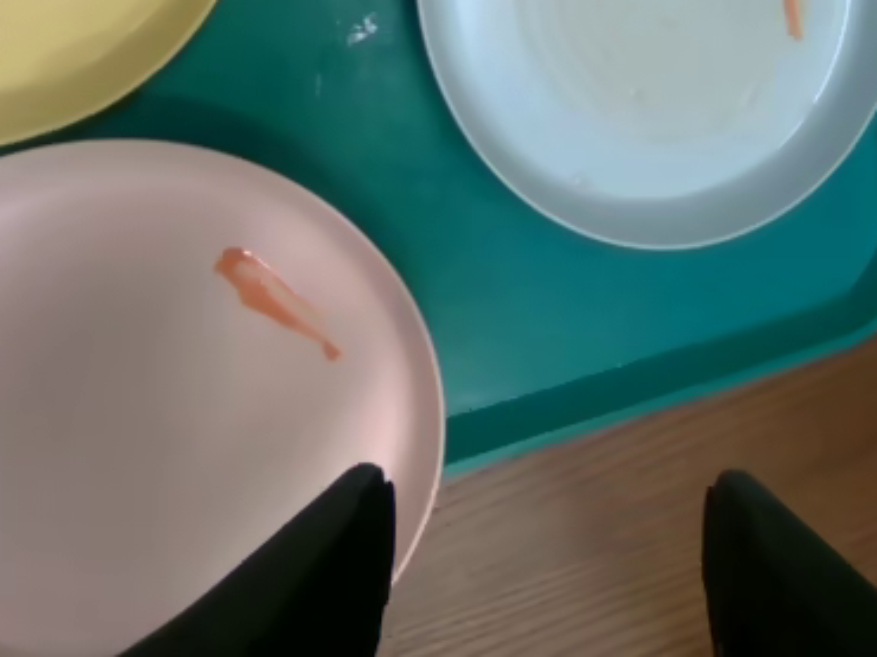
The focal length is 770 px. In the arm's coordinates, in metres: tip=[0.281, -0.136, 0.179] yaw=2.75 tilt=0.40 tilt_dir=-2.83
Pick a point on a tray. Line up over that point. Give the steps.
Tray: pixel (591, 333)
Going straight down, the gripper lands at: (386, 225)
Offset right in the image ≈ 0.077 m
Offset up in the image ≈ -0.046 m
Image right, in the arm's axes = (cos(yaw), sin(yaw)) = (cos(2.75), sin(2.75)) = (-0.924, 0.382)
Image up, in the arm's axes = (-sin(yaw), cos(yaw)) = (-0.382, -0.924)
Move = offset right * image right + offset up * image up = 0.077 * (-0.924, 0.382) + (-0.046) * (-0.382, -0.924) = (-0.054, 0.072) m
Goal = tip + move = (0.281, -0.136) + (-0.054, 0.072) = (0.227, -0.064) m
Length of the move = sqrt((-0.054)^2 + 0.072^2) = 0.090 m
Lined up already (within 0.02 m)? 0.090 >= 0.02, so no
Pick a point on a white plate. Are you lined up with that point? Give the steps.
White plate: pixel (655, 112)
Going straight down, the gripper lands at: (386, 225)
Offset right in the image ≈ 0.099 m
Offset up in the image ≈ 0.039 m
Image right, in the arm's axes = (cos(yaw), sin(yaw)) = (cos(2.75), sin(2.75)) = (-0.924, 0.382)
Image up, in the arm's axes = (-sin(yaw), cos(yaw)) = (-0.382, -0.924)
Move = offset right * image right + offset up * image up = 0.099 * (-0.924, 0.382) + 0.039 * (-0.382, -0.924) = (-0.106, 0.002) m
Goal = tip + move = (0.281, -0.136) + (-0.106, 0.002) = (0.175, -0.134) m
Length of the move = sqrt((-0.106)^2 + 0.002^2) = 0.106 m
Lined up (within 0.02 m)? 0.106 >= 0.02, so no
